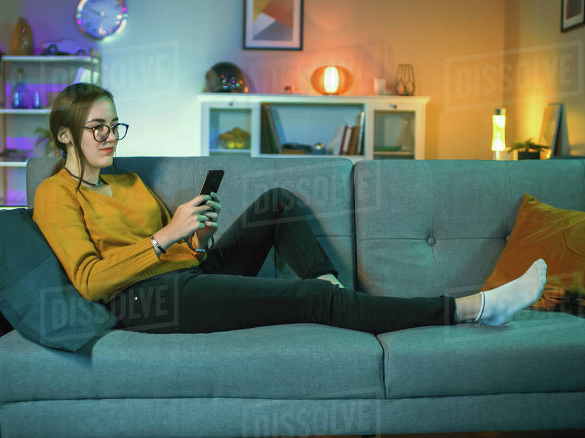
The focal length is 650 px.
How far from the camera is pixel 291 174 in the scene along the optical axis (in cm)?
209

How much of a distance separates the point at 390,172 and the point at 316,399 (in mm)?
815

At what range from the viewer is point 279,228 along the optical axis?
1.98 metres

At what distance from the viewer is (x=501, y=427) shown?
159cm

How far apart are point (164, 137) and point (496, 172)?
338 centimetres

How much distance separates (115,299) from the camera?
1701mm

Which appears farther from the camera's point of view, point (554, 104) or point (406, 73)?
point (406, 73)

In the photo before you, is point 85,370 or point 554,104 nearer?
point 85,370

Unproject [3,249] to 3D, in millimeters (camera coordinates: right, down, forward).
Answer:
(-701, 74, 1585)

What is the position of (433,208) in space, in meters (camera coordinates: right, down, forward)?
(0.45, -0.03, 2.06)

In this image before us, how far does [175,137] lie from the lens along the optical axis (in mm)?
4995

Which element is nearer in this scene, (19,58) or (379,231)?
(379,231)

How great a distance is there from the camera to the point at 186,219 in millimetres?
1661

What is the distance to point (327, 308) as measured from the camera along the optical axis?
5.43 ft

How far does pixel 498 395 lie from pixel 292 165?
95cm

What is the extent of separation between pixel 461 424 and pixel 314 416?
1.18 feet

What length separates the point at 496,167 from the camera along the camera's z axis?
2093 millimetres

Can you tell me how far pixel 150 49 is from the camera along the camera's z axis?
195 inches

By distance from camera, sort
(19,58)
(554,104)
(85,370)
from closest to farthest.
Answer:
(85,370)
(554,104)
(19,58)

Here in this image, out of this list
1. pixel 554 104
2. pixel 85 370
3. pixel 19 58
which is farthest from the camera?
pixel 19 58

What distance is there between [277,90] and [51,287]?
3.62m

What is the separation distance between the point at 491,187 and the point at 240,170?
81cm

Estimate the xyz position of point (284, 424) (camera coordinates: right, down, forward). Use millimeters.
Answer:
(-19, 495, 1554)
